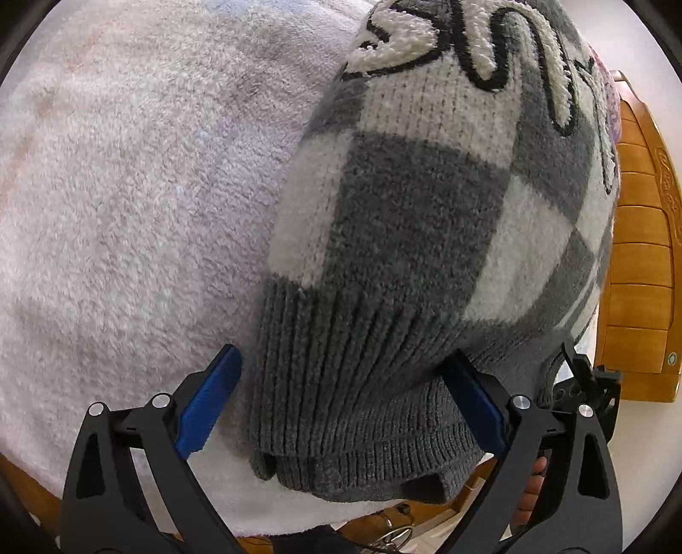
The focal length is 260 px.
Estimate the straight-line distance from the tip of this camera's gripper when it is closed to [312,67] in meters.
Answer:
0.175

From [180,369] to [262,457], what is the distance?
0.061 m

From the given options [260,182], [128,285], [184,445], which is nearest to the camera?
[184,445]

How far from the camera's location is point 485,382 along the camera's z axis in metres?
0.080

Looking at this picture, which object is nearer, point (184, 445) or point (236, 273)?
point (184, 445)

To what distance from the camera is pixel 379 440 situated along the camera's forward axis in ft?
0.345

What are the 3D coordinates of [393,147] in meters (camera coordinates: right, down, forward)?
(0.014, -0.035, 0.066)

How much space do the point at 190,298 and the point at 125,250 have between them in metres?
0.041

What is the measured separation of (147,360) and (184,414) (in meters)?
0.055

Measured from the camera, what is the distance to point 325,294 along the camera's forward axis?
0.258 ft

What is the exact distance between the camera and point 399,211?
2.78 inches

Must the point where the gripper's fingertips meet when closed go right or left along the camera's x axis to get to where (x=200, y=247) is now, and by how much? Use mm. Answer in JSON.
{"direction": "left", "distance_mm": 66}

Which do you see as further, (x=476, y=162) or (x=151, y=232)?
(x=151, y=232)

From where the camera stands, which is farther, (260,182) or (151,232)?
(260,182)

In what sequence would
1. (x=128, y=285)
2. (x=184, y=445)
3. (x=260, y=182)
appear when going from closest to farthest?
(x=184, y=445) → (x=128, y=285) → (x=260, y=182)

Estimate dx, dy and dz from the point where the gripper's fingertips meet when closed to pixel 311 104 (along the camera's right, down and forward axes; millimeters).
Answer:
(-19, -138, 5)

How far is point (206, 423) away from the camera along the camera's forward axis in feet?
0.241

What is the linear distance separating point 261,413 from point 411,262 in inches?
3.33

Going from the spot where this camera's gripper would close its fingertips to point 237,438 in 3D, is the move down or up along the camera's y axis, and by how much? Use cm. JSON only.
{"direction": "down", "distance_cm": 5.4}

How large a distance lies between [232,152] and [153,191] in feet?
0.145

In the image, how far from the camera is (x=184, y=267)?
0.106 m

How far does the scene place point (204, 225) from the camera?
4.34 inches

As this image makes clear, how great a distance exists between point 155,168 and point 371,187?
10.5cm

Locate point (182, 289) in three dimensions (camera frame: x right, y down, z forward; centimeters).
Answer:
(-7.4, 0.7, 10.5)

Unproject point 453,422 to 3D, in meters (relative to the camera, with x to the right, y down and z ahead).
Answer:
(0.059, 0.079, 0.113)

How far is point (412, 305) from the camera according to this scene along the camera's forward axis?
7.7 cm

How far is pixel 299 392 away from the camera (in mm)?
91
